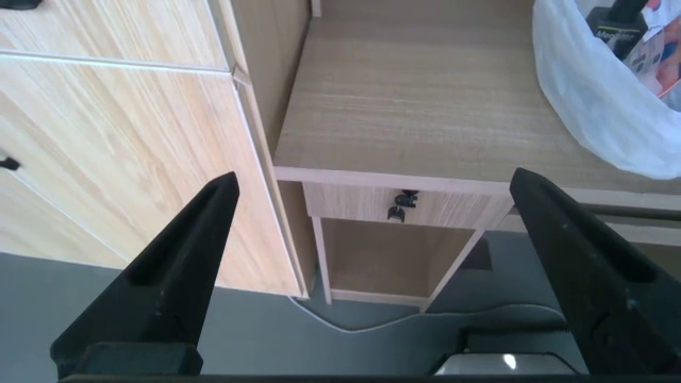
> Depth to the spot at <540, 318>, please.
Approximately 100.9 cm.
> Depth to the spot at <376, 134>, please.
Approximately 44.8 cm.
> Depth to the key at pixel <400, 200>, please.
Approximately 45.3 cm.
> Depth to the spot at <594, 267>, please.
Approximately 8.6 cm.
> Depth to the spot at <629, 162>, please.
Approximately 37.9 cm.
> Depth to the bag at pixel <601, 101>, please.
Approximately 38.5 cm.
